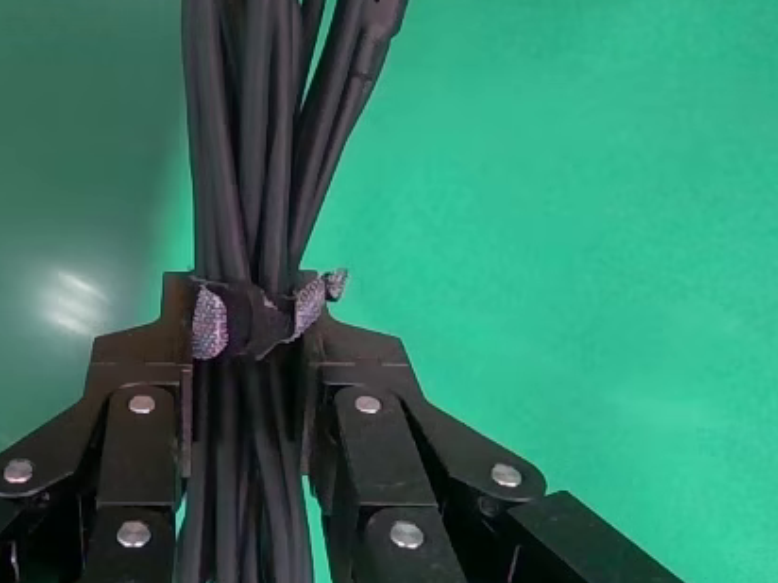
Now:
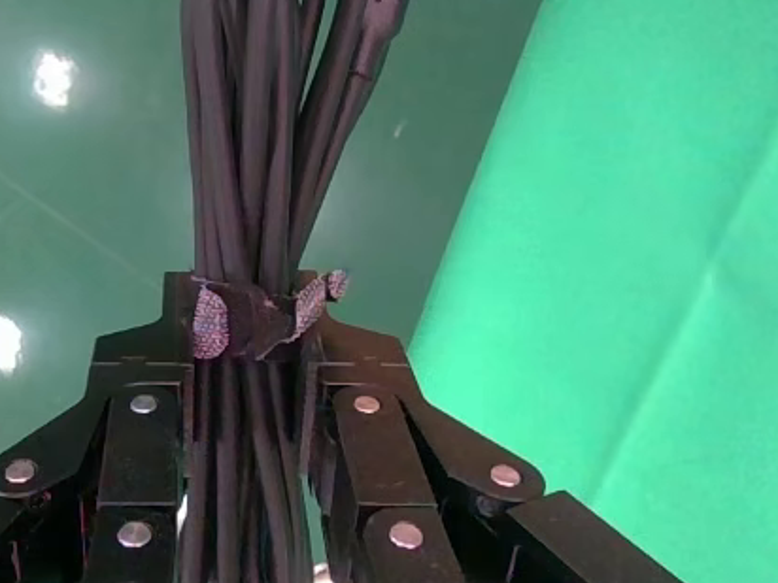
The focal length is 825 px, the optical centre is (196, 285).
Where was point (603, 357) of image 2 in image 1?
hidden
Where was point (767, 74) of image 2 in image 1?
[363, 156]
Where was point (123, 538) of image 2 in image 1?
on the gripper
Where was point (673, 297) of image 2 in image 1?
hidden
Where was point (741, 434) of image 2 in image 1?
hidden
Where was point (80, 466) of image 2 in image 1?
on the gripper
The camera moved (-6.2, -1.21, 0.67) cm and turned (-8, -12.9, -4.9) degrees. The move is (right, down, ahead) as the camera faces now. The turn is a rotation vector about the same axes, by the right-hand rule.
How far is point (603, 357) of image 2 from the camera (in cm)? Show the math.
Same point in image 1: hidden, so can't triangulate
Depth ~ 36.3 cm
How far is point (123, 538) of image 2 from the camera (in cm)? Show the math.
Same point in image 1: it moves with the camera, so can't triangulate
Depth ~ 9.3 cm
